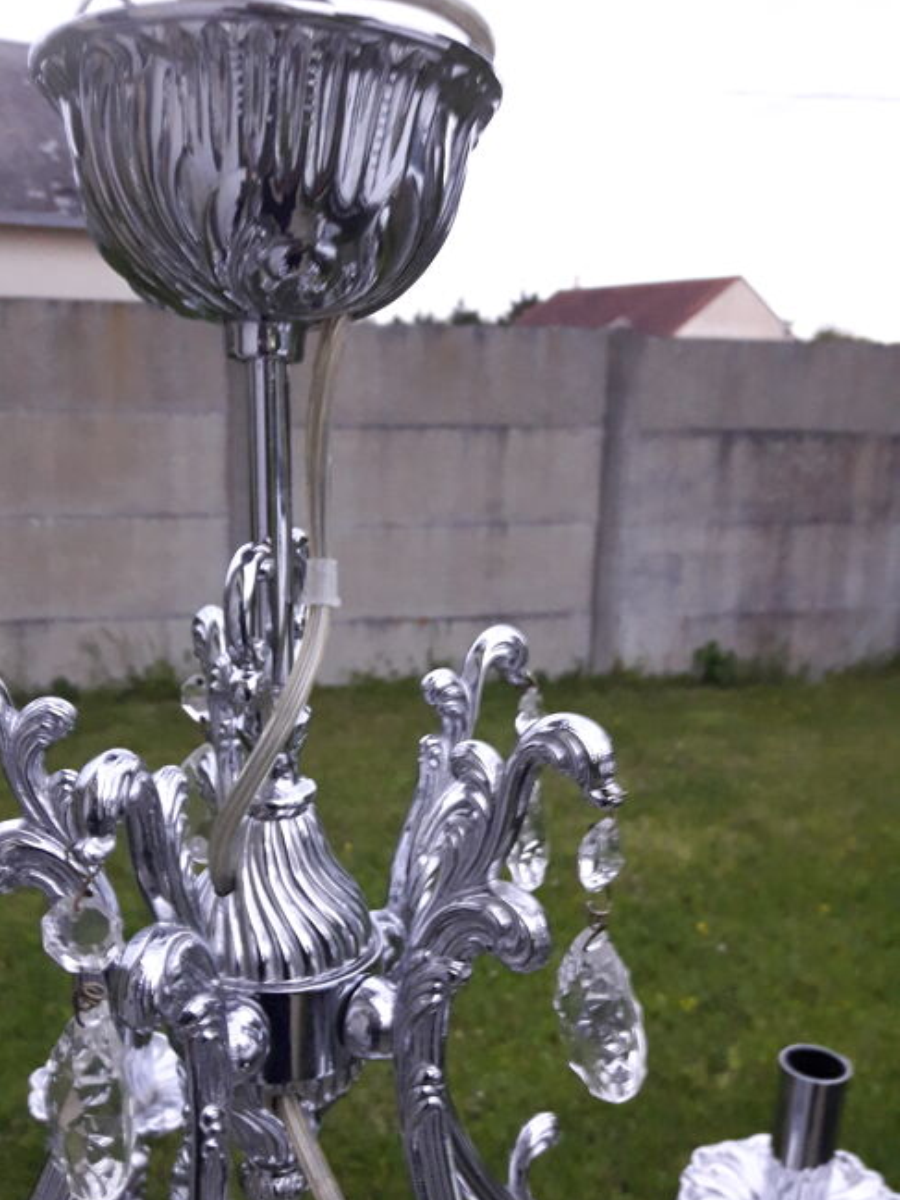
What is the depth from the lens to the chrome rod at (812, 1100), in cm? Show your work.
Opposite edges: (815, 1045), (804, 1170)
Real span across the line of sight ≈ 4.8 cm
Span in pixels = √((815 − 804)² + (1170 − 1045)²) = 125 px
Focal length ≈ 1200 px
Distance = focal length × real span ÷ span in pixels = 1200 × 4.8 ÷ 125 = 46.1 cm
